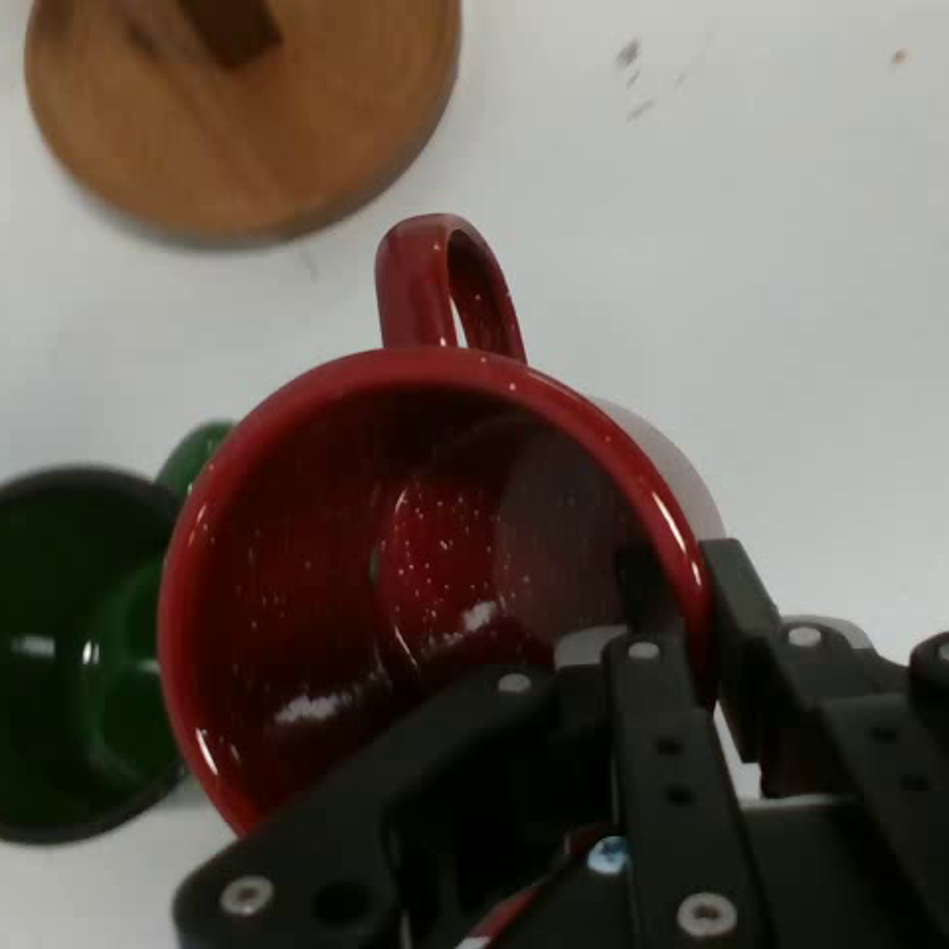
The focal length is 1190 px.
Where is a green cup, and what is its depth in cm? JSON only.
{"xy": [24, 700], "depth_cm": 31.8}
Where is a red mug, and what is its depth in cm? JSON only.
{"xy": [416, 515], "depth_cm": 25.4}
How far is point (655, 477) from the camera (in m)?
0.180
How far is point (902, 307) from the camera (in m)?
0.344
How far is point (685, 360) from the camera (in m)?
0.351
